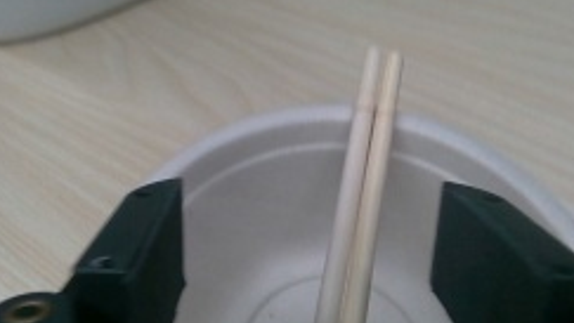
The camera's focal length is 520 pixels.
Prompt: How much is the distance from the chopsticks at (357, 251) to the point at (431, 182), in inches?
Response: 1.8 in

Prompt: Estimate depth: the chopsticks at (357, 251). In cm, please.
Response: 11.8 cm

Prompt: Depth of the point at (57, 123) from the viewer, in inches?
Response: 8.3 in

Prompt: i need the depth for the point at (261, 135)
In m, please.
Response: 0.151 m

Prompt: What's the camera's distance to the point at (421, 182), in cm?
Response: 15.4 cm

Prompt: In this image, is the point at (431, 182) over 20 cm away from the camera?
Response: no

